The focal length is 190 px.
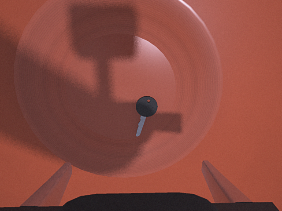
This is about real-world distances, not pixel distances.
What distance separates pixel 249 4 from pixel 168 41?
0.307 feet

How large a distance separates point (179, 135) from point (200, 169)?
0.257 ft

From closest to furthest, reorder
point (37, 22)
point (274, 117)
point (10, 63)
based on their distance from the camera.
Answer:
point (37, 22) < point (10, 63) < point (274, 117)

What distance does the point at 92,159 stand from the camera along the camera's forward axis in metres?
0.258

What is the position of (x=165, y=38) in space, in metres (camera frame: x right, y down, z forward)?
(0.027, -0.074, 0.209)

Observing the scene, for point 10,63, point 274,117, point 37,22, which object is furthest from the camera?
point 274,117

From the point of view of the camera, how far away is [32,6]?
20.4 centimetres

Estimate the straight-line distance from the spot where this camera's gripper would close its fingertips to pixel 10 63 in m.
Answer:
0.198

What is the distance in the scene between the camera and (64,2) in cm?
18.6

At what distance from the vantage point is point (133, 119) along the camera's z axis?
0.250m

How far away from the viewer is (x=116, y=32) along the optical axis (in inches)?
8.29

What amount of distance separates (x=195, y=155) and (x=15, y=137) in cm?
25.1

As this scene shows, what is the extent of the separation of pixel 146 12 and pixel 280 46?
160 millimetres

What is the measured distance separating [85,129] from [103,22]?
133 mm

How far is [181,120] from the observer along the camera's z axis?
245mm

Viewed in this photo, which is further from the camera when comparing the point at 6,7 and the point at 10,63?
the point at 10,63

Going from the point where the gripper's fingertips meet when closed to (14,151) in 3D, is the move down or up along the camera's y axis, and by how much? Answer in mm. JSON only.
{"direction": "down", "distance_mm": 22}

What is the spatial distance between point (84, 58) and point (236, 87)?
0.615ft

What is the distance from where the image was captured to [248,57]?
0.227 metres

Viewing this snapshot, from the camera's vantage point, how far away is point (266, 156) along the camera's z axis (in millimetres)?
278

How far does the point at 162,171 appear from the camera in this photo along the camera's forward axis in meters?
0.286

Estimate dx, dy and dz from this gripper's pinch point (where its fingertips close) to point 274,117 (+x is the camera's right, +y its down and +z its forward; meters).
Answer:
(0.180, -0.027, 0.119)

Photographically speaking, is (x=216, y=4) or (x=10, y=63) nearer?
(x=216, y=4)

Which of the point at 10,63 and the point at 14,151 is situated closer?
the point at 10,63

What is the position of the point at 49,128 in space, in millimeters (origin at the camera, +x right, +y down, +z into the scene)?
(-114, 28, 240)

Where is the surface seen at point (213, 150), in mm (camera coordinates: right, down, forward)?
(103, 65, 274)

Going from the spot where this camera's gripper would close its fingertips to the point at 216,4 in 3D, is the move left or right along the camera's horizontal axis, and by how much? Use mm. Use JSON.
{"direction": "right", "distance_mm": 84}
